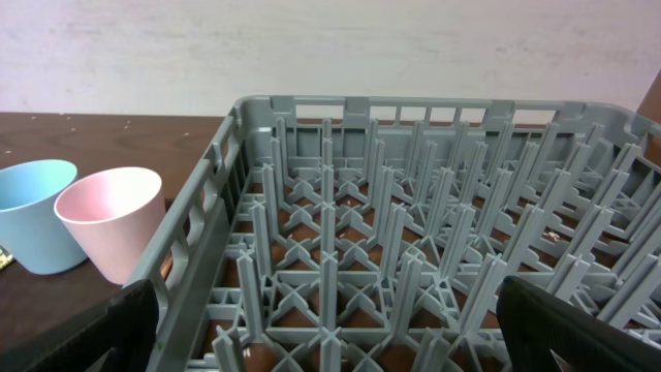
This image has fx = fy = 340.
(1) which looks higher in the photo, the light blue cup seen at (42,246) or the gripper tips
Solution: the light blue cup seen at (42,246)
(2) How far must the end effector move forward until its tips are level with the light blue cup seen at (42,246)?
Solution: about 6.2 in
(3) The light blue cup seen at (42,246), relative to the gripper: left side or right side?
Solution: left
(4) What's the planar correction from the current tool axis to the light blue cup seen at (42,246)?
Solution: left by 9.4 in / down by 3.6 in
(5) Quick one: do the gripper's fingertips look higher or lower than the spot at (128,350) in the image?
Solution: higher
